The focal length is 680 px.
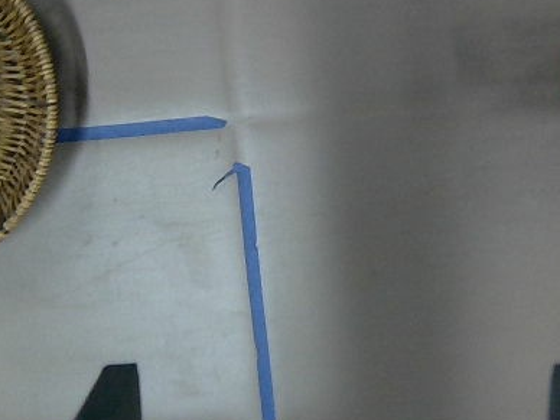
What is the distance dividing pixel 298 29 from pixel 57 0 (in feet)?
0.54

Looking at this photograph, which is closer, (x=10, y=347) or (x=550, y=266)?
(x=550, y=266)

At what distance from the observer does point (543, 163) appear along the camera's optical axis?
1.512 ft

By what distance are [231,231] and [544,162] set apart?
0.22 meters

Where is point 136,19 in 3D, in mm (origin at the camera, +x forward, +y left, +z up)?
(453, 98, 130)

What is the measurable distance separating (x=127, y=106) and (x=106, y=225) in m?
0.09

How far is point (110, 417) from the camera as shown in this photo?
0.12 meters

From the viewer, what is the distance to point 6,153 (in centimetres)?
47.7

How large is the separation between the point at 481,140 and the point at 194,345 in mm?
254

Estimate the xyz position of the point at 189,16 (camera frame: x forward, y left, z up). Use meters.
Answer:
(0.451, 0.061, 0.131)

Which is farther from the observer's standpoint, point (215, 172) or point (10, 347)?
point (10, 347)

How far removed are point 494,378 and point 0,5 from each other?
1.423 ft

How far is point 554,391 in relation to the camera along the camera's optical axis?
5.46 inches

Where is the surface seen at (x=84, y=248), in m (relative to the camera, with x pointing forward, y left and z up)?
(0.494, 0.142, -0.028)

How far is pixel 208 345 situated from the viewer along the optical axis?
1.662ft

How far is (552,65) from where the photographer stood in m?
0.45

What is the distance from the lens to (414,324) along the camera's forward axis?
19.41 inches

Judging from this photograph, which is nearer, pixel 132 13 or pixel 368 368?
pixel 132 13

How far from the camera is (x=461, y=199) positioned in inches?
18.50

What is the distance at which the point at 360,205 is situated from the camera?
47.5 centimetres

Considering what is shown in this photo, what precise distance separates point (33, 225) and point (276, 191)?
7.02 inches
